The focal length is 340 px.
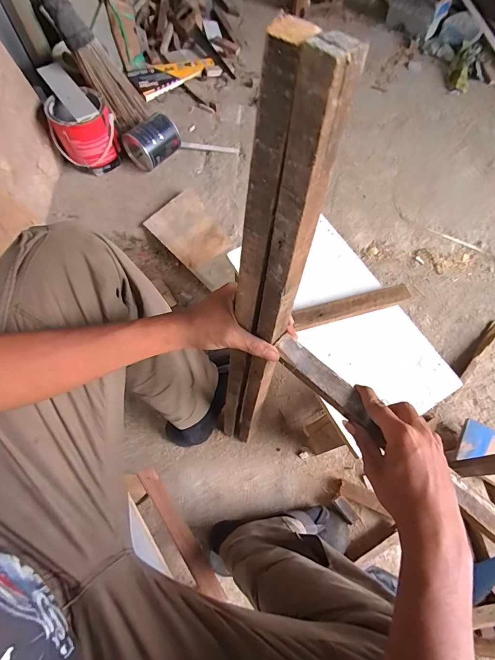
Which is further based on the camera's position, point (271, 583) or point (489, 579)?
point (489, 579)

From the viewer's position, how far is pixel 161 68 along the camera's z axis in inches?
47.81

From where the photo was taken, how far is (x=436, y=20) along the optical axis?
1.272 meters

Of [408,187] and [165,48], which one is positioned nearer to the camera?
[408,187]

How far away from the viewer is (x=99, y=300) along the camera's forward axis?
0.418 metres

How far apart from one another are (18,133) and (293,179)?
98.1 cm

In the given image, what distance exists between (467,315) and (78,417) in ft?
3.061

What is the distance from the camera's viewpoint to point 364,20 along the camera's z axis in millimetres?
1443

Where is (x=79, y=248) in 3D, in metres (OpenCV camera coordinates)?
(-0.192, -0.093, 0.411)

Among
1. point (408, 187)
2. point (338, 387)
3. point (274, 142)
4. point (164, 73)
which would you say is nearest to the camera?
point (274, 142)

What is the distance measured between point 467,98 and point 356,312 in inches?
46.17

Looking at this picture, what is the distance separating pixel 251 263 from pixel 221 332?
10.5cm

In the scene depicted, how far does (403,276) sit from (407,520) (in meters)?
0.791

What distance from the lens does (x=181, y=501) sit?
2.382 feet

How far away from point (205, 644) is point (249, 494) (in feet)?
1.341

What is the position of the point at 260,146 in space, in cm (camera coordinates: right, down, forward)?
(0.9, -11.7, 22.1)

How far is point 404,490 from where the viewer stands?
0.971 ft

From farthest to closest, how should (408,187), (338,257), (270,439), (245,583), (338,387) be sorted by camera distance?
(408,187), (270,439), (338,257), (245,583), (338,387)

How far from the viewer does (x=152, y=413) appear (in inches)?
31.16

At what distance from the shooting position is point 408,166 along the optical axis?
108.1 cm

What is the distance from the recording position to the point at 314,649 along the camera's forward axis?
0.306 m

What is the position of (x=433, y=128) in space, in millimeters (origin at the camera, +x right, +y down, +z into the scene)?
(640, -686, 1143)

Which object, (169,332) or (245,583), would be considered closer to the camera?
(169,332)
